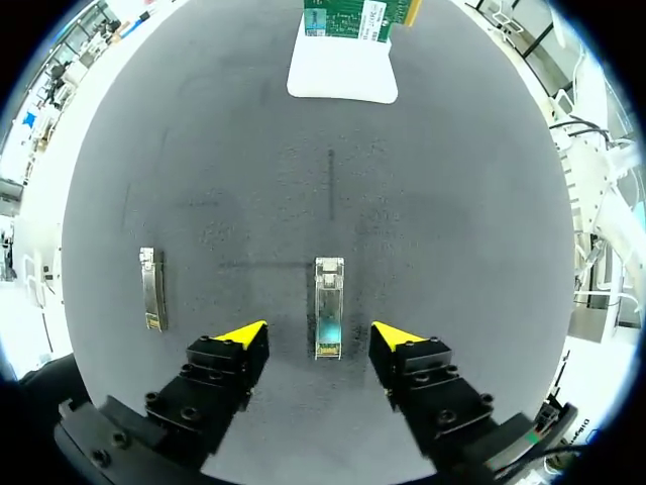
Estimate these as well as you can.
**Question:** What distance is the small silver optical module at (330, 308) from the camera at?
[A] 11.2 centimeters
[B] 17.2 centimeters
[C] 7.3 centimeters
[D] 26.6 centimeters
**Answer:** A

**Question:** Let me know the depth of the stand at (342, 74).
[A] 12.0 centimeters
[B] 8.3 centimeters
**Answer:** A

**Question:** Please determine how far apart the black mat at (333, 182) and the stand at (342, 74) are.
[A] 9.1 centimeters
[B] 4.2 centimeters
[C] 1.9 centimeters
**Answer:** A

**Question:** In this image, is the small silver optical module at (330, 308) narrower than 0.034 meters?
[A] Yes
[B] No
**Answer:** A

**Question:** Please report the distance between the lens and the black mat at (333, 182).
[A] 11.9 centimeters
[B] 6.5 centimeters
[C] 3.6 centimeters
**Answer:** A

